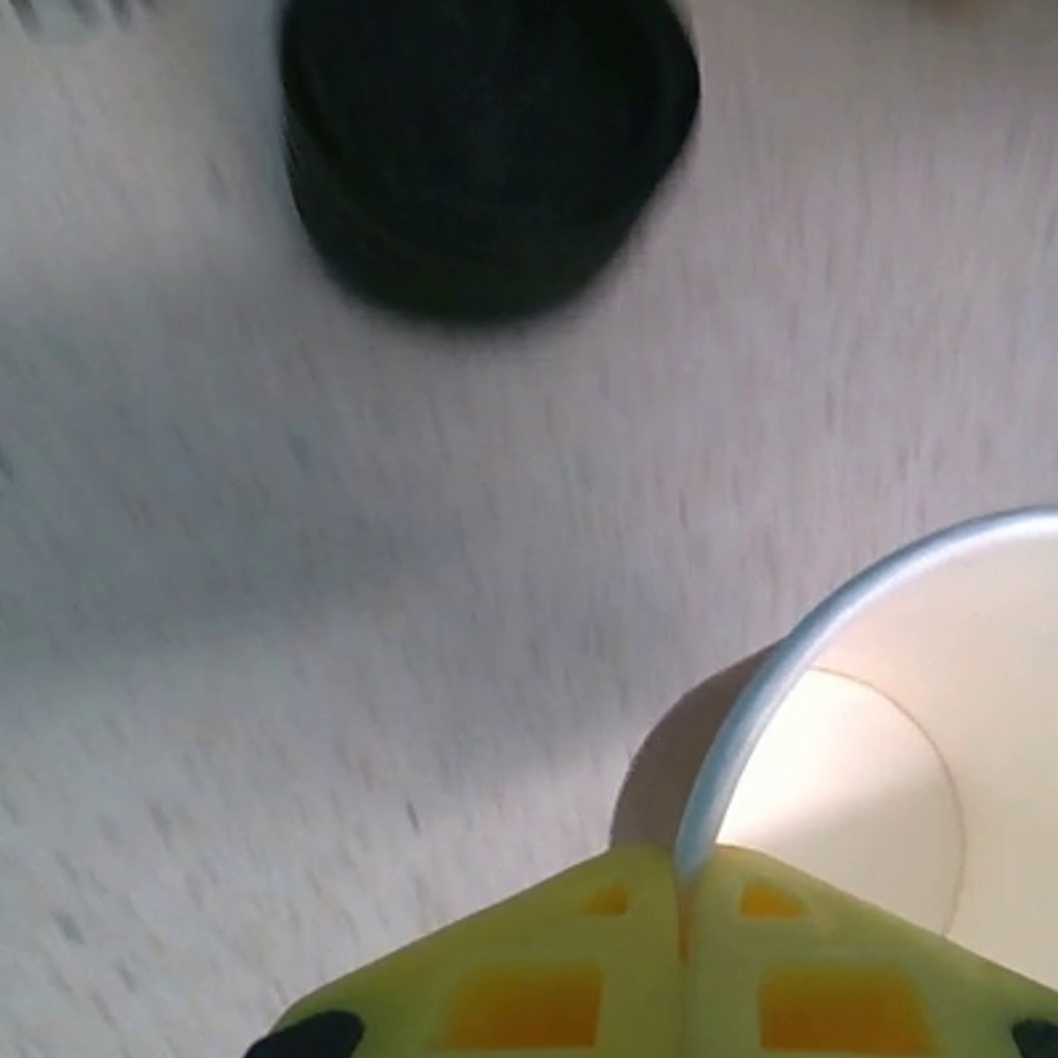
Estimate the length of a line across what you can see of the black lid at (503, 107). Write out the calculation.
Real size ≈ 9.1 cm
Endpoints: (285, 107), (696, 107)
Apparent size = 696 - 285 = 411 px
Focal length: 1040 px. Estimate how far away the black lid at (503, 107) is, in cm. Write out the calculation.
Distance = focal length · real size / apparent size = 1040 · 9.1 / 411 = 23.0 cm
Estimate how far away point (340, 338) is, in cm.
26.2
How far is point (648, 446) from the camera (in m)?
0.282
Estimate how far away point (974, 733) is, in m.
0.154
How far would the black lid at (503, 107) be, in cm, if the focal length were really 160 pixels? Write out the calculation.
Distance = focal length · real size / apparent size = 160 · 9.1 / 411 = 3.5 cm
